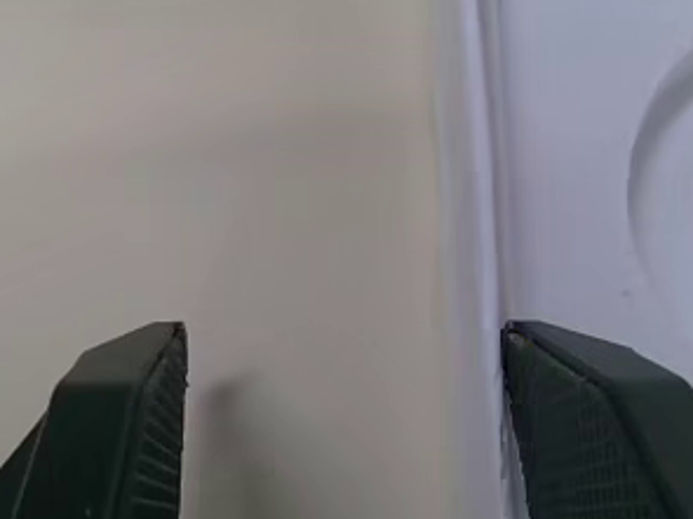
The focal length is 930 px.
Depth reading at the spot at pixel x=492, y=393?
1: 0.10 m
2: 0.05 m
1

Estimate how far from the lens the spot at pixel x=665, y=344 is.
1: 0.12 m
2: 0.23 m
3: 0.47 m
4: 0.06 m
1

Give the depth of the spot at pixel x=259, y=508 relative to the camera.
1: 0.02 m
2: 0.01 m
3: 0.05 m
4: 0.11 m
4

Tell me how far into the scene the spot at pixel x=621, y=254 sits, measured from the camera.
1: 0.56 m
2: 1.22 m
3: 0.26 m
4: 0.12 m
4

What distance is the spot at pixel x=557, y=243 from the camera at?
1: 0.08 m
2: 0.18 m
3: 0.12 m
3

